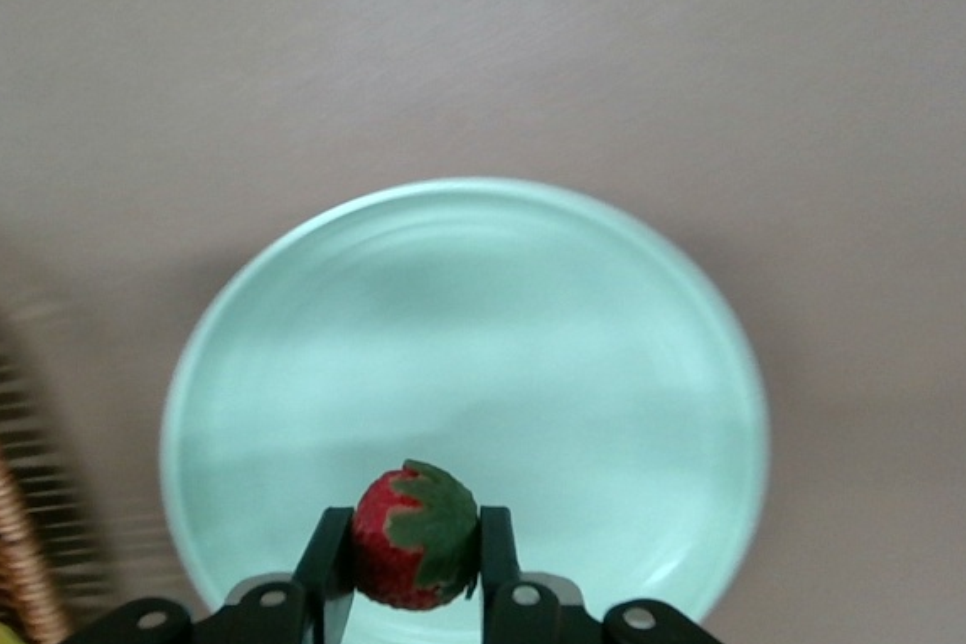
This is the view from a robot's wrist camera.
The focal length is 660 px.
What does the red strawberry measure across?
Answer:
28 mm
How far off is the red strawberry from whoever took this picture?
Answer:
139 mm
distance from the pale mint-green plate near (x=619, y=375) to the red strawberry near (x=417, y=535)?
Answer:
114 mm
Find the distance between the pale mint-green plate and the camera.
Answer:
229 mm
